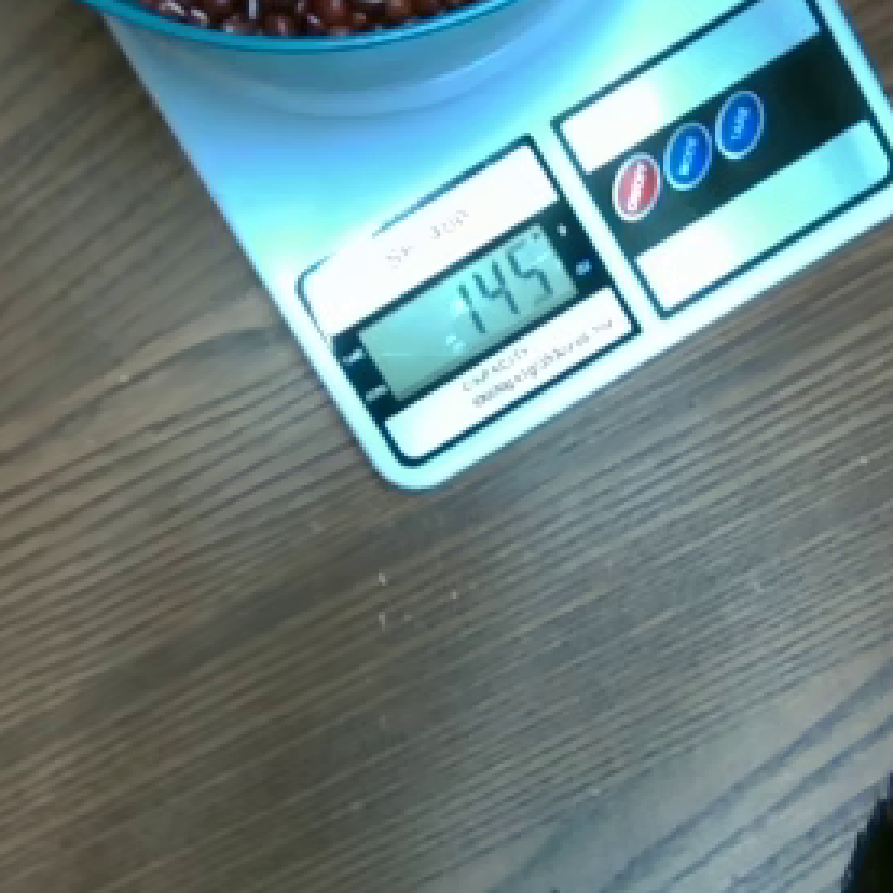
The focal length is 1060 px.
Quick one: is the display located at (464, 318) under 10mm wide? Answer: no
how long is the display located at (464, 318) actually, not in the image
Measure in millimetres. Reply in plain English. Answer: I'd say 52mm.
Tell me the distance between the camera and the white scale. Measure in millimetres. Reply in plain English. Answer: Around 257mm.
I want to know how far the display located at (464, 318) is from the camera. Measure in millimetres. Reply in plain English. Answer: Its depth is about 259mm.
